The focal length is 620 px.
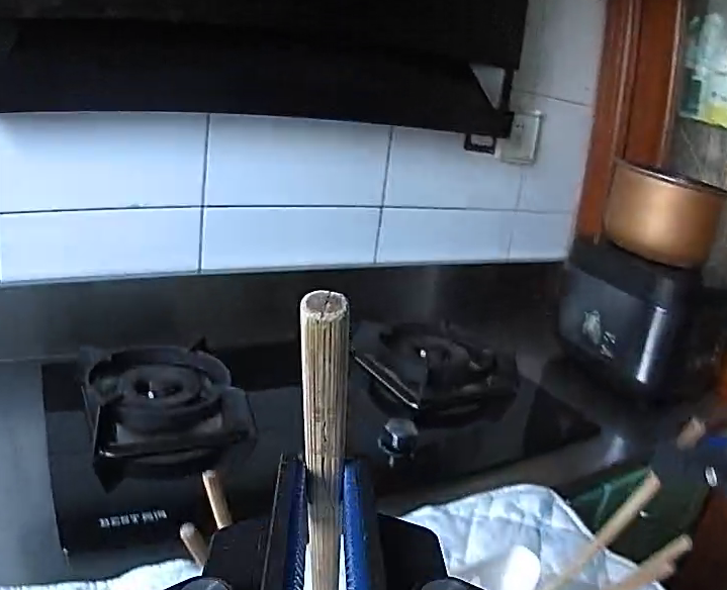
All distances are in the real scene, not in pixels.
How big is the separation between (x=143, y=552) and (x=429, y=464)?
0.373m

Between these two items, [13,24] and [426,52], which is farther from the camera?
[426,52]

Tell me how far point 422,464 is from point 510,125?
2.202 ft

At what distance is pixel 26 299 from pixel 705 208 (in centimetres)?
108.4

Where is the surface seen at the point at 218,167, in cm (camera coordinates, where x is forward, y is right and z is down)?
(95.9, -22.8, -20.4)

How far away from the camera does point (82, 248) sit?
895 millimetres

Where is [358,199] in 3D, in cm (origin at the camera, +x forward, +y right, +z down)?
(110.0, -0.8, -17.0)

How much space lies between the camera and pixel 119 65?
0.773 metres

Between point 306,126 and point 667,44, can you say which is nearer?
point 306,126

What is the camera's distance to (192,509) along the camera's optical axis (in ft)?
2.023

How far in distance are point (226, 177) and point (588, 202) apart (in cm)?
82.6

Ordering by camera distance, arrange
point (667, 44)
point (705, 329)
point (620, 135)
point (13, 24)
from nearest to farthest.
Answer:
point (13, 24) → point (705, 329) → point (667, 44) → point (620, 135)

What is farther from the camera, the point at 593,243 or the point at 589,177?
the point at 589,177

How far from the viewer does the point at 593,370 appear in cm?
105.9

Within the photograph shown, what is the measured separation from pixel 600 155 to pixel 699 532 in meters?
0.845

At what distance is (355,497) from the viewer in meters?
0.107

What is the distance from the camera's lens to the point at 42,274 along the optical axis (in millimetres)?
876

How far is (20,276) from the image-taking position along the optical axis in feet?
2.816

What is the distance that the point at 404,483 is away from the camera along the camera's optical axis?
71.8 centimetres

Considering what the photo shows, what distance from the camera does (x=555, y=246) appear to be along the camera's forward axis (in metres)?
1.383

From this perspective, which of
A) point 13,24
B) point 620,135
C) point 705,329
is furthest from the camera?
point 620,135

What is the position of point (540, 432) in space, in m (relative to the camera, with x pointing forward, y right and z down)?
(0.868, 0.259, 0.198)

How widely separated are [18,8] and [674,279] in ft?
3.397
